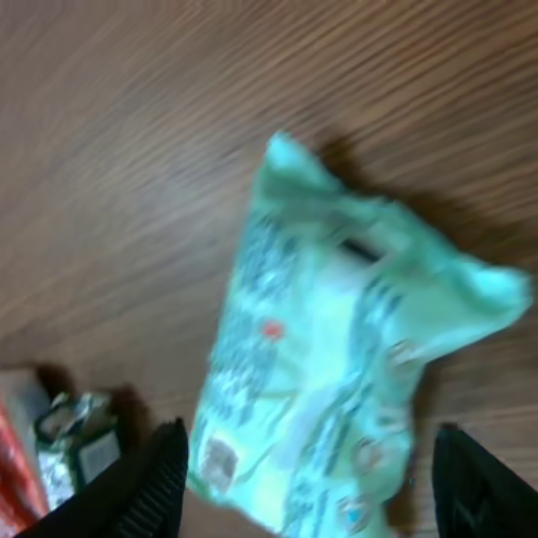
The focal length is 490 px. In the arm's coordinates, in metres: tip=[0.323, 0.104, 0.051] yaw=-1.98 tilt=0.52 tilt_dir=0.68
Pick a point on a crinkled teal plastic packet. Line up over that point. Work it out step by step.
Crinkled teal plastic packet: at (359, 296)
Spot straight below the gripper: (364, 385)
Offset right in the image: about -0.001 m
Offset up in the image: about 0.023 m
Image right, in the arm's axes = (cos(yaw), sin(yaw)) = (cos(-1.98), sin(-1.98)) = (-0.398, -0.917)
Image up, in the arm's axes = (-sin(yaw), cos(yaw)) = (0.917, -0.398)
Move = offset right * image right + offset up * image up = -0.001 * (-0.398, -0.917) + 0.023 * (0.917, -0.398) = (0.021, -0.008) m
Target = tip + move = (0.323, 0.104) + (0.021, -0.008) = (0.344, 0.096) m
Length of the move = sqrt(0.021^2 + (-0.008)^2) = 0.022 m
Lined up before the move (within 0.02 m)? 0.022 >= 0.02, so no
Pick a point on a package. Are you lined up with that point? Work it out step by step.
Package: at (76, 431)
Spot straight below the gripper: (364, 385)
Offset right in the image: about -0.131 m
Offset up in the image: about -0.053 m
Image right, in the arm's axes = (cos(yaw), sin(yaw)) = (cos(-1.98), sin(-1.98)) = (-0.398, -0.917)
Image up, in the arm's axes = (-sin(yaw), cos(yaw)) = (0.917, -0.398)
Move = offset right * image right + offset up * image up = -0.131 * (-0.398, -0.917) + (-0.053) * (0.917, -0.398) = (0.004, 0.141) m
Target = tip + move = (0.323, 0.104) + (0.004, 0.141) = (0.327, 0.245) m
Length of the move = sqrt(0.004^2 + 0.141^2) = 0.141 m
Lined up (within 0.02 m)? 0.141 >= 0.02, so no
